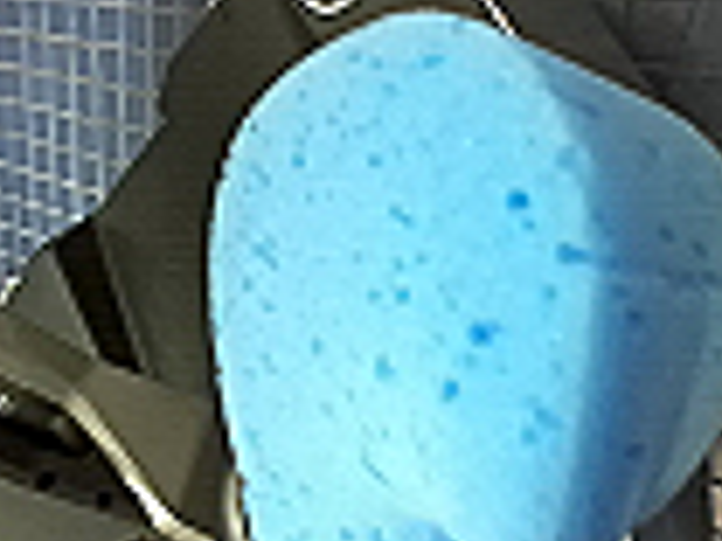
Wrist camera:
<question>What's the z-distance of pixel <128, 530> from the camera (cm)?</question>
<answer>Approximately 34.2 cm</answer>
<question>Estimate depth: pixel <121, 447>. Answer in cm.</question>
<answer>Approximately 33.2 cm</answer>
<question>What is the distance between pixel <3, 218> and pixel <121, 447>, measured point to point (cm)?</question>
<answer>Approximately 92.1 cm</answer>
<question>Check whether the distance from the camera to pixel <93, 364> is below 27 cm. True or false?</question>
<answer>False</answer>
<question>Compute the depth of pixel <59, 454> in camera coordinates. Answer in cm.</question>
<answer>Approximately 33.7 cm</answer>
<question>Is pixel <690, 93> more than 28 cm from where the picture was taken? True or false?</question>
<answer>True</answer>
